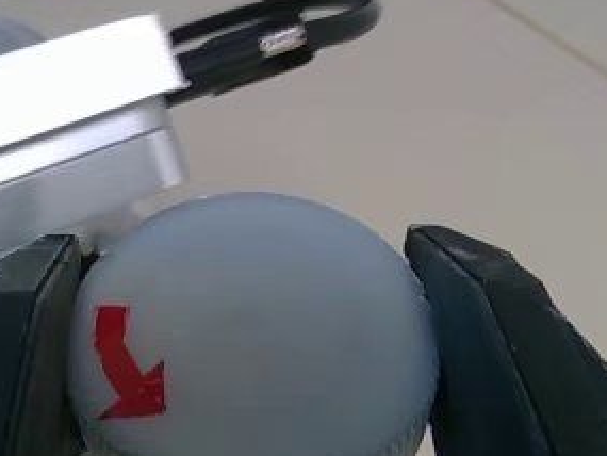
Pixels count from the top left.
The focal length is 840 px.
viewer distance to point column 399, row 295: 11.3 cm
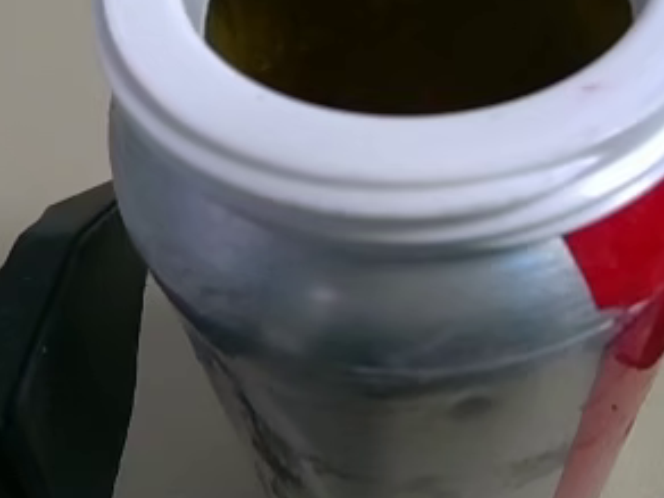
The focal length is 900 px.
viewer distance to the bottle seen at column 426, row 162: 6.3 cm
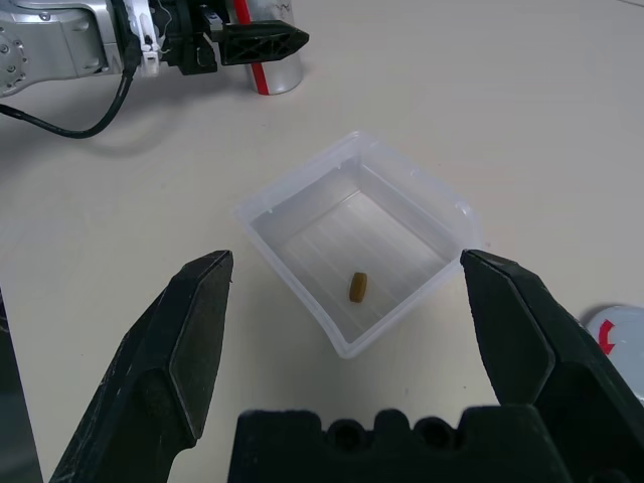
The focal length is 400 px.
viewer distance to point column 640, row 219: 26.4 cm
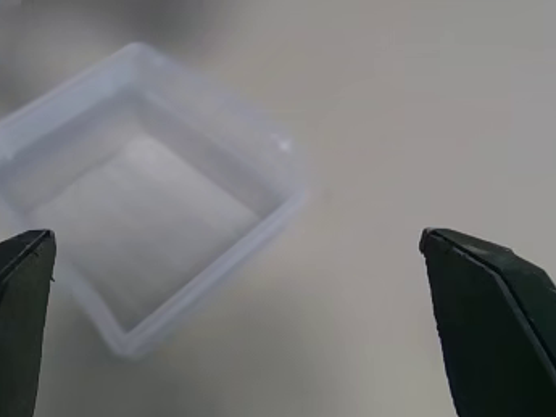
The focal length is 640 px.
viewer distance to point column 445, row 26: 40.2 cm
